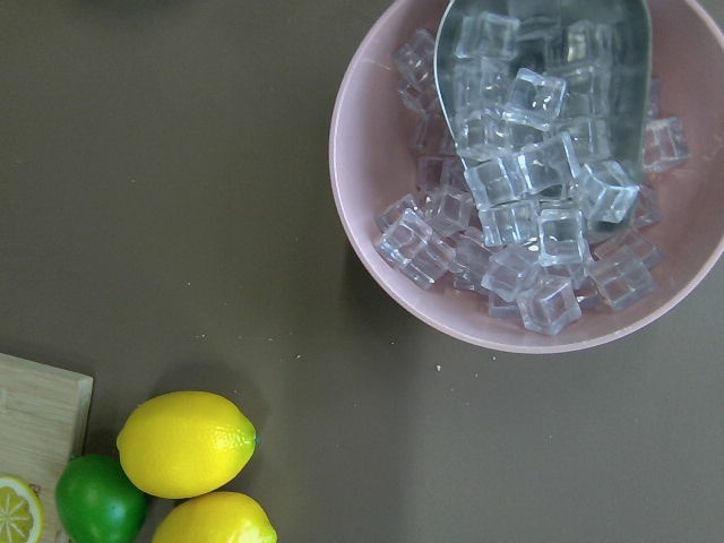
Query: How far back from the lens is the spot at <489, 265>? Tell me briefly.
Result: About 11.0 in.
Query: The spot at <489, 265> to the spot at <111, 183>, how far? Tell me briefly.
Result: My estimate is 11.4 in.
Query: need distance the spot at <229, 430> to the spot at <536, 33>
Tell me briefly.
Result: Around 11.5 in, point to point.
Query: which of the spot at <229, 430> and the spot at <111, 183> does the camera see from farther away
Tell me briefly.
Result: The spot at <111, 183> is more distant.
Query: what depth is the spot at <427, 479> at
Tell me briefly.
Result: 14.1 in, roughly.
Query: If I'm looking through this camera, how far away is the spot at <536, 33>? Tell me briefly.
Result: Close to 10.3 in.
